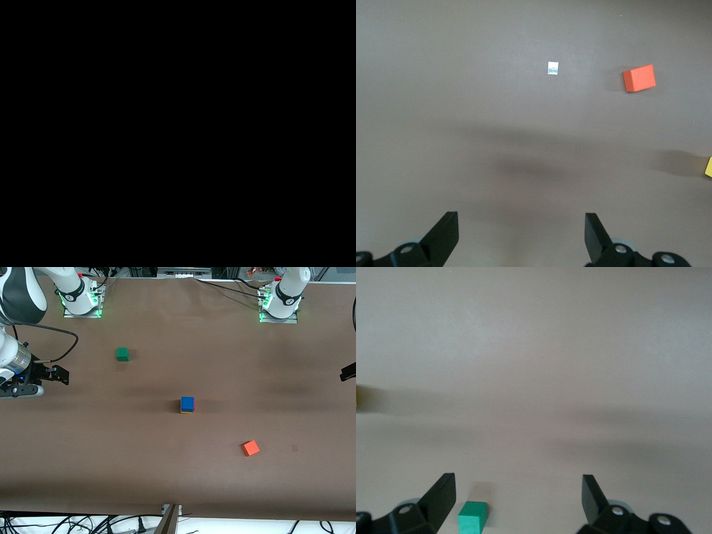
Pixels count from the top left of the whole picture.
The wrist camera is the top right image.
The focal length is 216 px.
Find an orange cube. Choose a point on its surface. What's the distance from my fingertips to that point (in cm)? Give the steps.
Where the fingertips would meet: pixel (522, 217), depth: about 16.4 cm
Orange cube: pixel (639, 77), depth: about 46.8 cm
Forward = object depth - fingertip depth = 46.8 - 16.4 = 30.4 cm
Right of the fingertips: about 23.7 cm
Down from the fingertips: about -19.0 cm
Total distance = sqrt(forward^2 + right^2 + down^2) = sqrt(30.4^2 + 23.7^2 + (-19.0)^2) = 43.0 cm
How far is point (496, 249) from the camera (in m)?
0.623
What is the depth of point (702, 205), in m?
0.582
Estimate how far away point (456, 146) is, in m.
0.561
